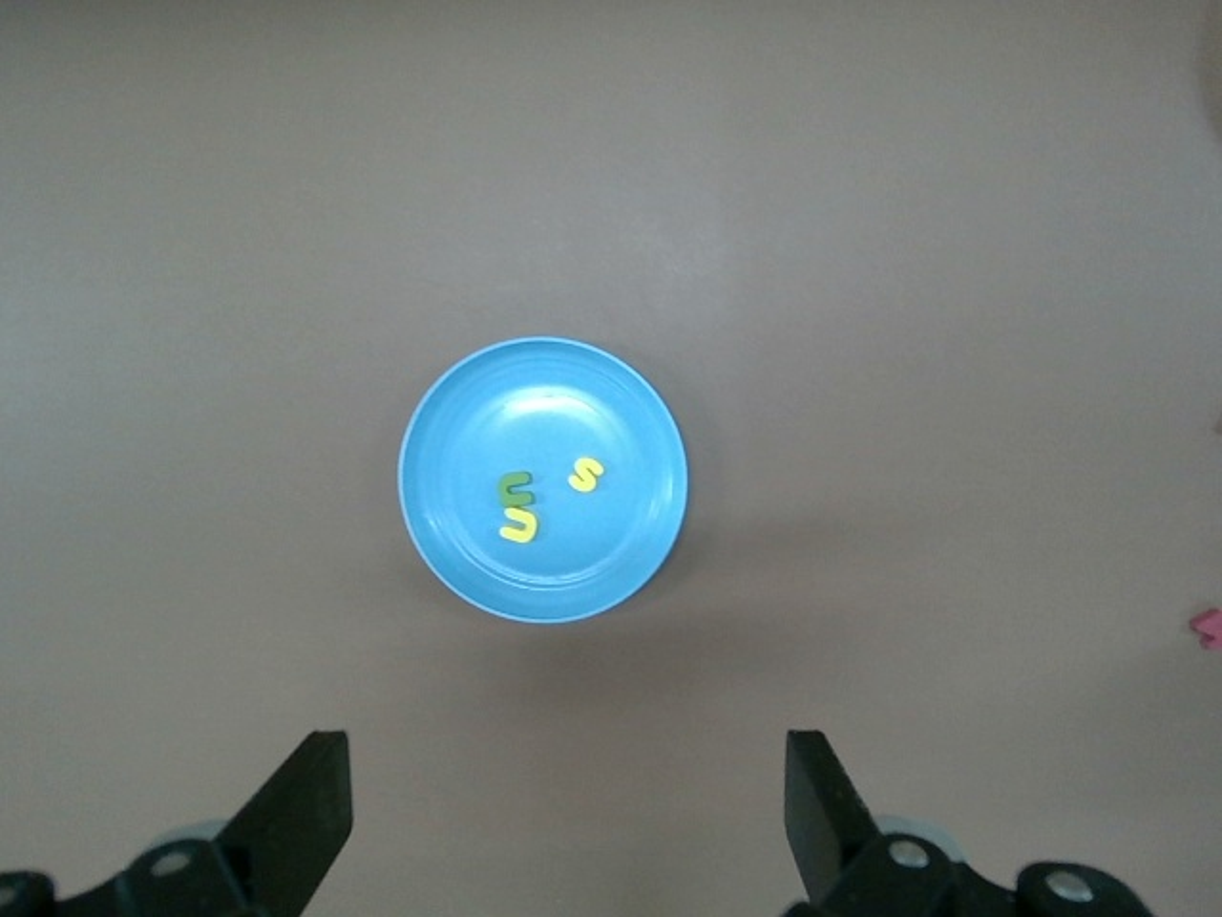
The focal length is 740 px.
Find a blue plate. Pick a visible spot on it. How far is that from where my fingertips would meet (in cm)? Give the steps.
Where the fingertips would meet: pixel (570, 746), depth: about 16.4 cm
Blue plate: pixel (558, 545), depth: about 52.9 cm
Forward = object depth - fingertip depth = 52.9 - 16.4 = 36.5 cm
Right of the fingertips: about -3.1 cm
Down from the fingertips: about -0.6 cm
Total distance = sqrt(forward^2 + right^2 + down^2) = sqrt(36.5^2 + (-3.1)^2 + (-0.6)^2) = 36.6 cm
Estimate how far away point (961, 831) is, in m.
0.554
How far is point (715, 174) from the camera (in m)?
0.507
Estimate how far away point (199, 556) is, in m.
0.546
